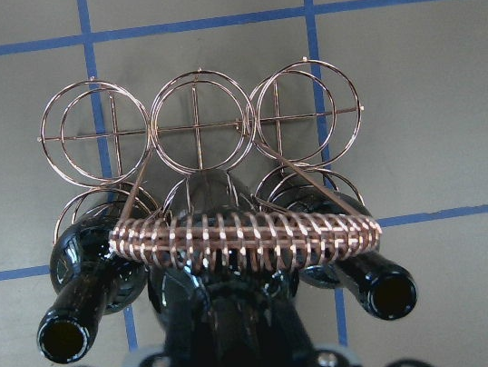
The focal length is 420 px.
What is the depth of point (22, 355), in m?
0.468
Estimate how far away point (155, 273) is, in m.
0.189
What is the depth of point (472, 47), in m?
0.453
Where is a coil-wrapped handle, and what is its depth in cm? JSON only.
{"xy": [248, 231], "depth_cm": 13.9}
